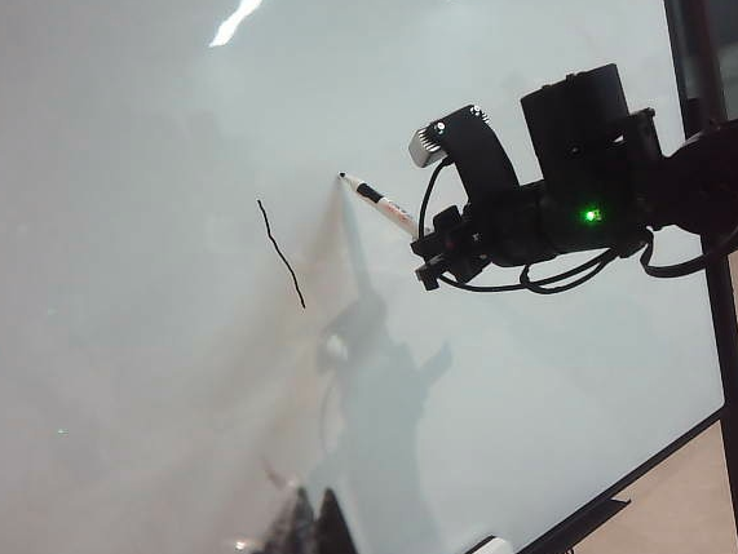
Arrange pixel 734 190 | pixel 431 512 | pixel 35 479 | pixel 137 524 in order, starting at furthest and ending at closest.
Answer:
1. pixel 431 512
2. pixel 137 524
3. pixel 35 479
4. pixel 734 190

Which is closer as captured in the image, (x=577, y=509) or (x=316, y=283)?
(x=316, y=283)

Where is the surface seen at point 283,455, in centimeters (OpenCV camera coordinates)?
(-8.4, 17.7, 58.2)

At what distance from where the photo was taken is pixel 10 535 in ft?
1.562

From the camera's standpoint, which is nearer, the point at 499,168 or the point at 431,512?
the point at 499,168

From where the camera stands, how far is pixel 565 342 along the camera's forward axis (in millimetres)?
752

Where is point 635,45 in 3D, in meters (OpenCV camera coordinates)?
(0.348, -0.303, 0.770)

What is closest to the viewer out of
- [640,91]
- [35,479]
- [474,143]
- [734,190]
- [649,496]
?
[734,190]

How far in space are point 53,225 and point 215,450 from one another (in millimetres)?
243

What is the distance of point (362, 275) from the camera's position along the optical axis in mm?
608

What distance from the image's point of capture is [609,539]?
5.371 ft

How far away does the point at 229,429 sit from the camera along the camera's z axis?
554 mm

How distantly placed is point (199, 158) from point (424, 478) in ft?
1.379

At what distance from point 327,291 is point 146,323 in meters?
0.173

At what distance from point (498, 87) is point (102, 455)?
1.810 ft

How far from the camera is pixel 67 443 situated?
49.0cm

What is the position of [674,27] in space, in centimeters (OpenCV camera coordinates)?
(41.7, -34.2, 80.6)

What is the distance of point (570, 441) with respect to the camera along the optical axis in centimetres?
76.9

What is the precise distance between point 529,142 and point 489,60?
0.107 metres

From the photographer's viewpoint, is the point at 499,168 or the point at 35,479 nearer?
the point at 499,168

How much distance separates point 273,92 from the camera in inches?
21.56

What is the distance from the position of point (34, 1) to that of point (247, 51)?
0.553 ft

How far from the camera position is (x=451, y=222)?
17.79 inches
